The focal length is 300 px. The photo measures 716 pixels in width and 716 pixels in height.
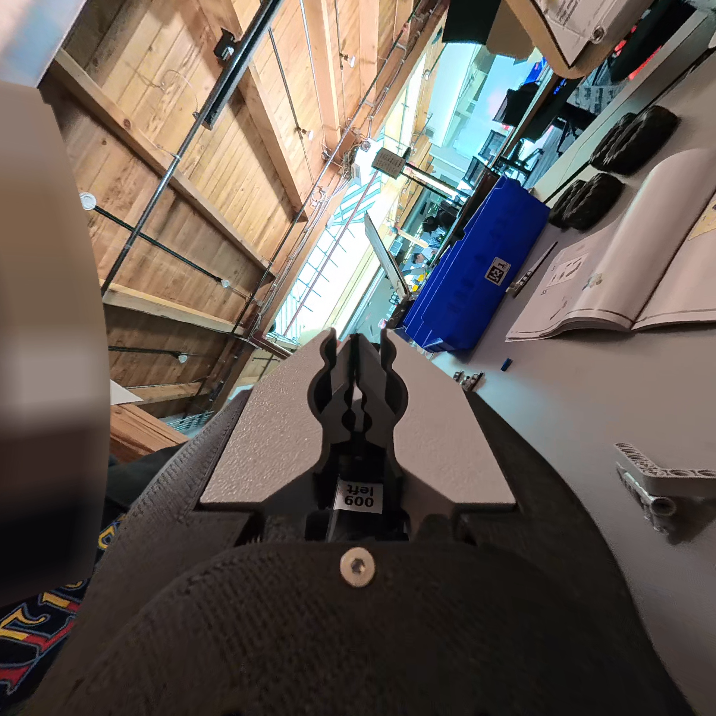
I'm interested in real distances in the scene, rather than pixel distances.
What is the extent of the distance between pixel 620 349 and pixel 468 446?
0.19 m

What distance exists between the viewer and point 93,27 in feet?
6.33

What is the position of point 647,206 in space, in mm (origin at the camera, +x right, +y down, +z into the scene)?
(200, -105, 208)

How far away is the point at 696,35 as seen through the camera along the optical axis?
347mm

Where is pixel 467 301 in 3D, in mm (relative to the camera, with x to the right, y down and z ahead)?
(179, -93, 493)

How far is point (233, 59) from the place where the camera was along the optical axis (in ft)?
7.99

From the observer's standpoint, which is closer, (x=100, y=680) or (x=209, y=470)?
(x=100, y=680)

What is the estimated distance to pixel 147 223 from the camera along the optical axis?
3.01m

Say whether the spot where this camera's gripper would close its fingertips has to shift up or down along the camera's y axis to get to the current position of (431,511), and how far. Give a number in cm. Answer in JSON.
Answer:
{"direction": "down", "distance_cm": 4.9}

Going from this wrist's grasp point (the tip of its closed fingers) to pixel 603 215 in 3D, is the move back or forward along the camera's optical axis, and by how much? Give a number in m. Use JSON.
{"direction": "forward", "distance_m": 0.169}

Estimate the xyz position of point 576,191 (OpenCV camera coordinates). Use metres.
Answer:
(0.270, -0.207, 0.372)

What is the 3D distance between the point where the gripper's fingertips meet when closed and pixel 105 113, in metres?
3.02

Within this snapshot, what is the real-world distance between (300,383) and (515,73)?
6.57m

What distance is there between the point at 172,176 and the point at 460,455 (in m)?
3.52

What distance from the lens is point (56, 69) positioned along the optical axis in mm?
1799

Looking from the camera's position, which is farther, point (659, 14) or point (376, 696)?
point (659, 14)

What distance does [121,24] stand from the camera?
2046mm

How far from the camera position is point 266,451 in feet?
0.24

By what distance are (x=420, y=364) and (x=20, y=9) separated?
2.05m

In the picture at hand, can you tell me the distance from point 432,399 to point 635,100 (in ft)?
2.00

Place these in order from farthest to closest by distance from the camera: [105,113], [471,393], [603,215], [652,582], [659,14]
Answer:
1. [105,113]
2. [659,14]
3. [603,215]
4. [652,582]
5. [471,393]

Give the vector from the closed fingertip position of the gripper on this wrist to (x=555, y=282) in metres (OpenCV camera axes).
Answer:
(0.223, -0.070, 0.187)

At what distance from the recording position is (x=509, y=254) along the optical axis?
0.49 meters

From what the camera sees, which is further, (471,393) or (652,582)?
(652,582)

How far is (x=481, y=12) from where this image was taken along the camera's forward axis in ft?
4.64

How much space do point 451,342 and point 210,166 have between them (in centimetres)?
395.0

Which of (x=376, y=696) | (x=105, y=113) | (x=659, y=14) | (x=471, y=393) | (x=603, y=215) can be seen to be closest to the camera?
(x=376, y=696)
